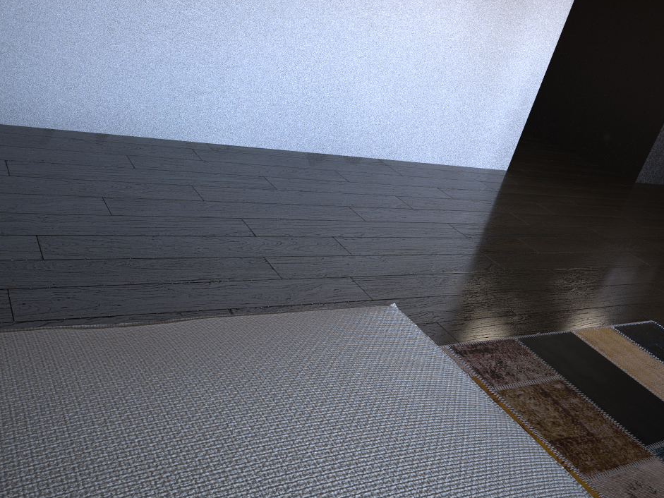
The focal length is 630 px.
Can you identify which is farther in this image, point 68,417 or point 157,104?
point 157,104

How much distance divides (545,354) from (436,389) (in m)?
1.12

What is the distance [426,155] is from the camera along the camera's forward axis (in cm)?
383

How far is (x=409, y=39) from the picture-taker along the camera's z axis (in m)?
3.37

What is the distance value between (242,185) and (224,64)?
653 mm

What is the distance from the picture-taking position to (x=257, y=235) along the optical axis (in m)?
2.27

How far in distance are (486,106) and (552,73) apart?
226 centimetres

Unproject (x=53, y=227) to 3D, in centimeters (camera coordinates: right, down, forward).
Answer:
(-86, -7, 193)

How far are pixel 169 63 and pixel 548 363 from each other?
6.68ft

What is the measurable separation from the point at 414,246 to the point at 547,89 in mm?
3896

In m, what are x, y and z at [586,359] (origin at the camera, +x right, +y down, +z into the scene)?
(0.83, 0.36, 2.03)

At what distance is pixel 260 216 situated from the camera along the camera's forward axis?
2428 millimetres

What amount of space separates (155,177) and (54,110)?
1.92 feet

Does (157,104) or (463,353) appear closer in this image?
(463,353)

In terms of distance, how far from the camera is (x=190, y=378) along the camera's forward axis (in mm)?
839

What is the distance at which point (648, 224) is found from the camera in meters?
3.91

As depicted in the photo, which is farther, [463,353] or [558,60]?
[558,60]

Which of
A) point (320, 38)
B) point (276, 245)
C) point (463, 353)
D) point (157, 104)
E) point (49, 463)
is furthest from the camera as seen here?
point (320, 38)

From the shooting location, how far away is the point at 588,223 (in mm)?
3563

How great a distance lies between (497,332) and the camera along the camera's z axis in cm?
206

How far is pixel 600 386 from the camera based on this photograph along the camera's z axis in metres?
1.90

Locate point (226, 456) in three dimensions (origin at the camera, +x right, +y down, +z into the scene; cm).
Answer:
(-12, 24, 71)

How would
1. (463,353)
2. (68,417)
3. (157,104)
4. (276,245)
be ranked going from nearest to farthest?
1. (68,417)
2. (463,353)
3. (276,245)
4. (157,104)
